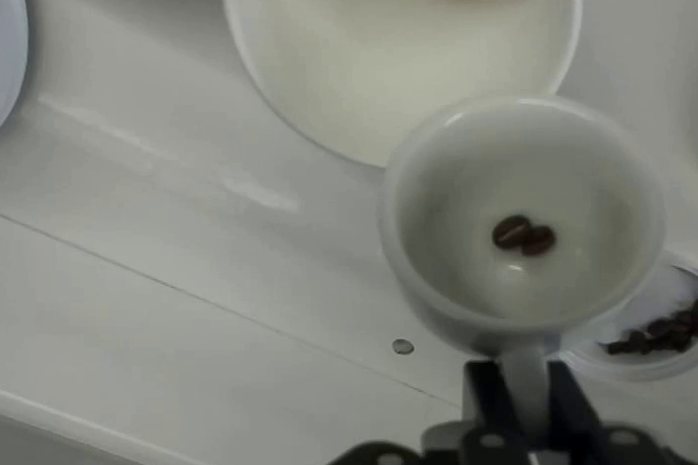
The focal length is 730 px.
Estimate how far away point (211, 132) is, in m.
0.349
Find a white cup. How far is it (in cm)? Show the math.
Position in the image: (510, 155)
Edges: (429, 327), (631, 138)
Span in pixels = √((631 - 429)² + (327 - 138)²) = 277 px
Real span ≈ 6.3 cm
Depth = focal length · real span / span in pixels = 730 · 6.3 / 277 = 16.6 cm
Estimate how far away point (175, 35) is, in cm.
31.5
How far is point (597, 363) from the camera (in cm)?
41.1
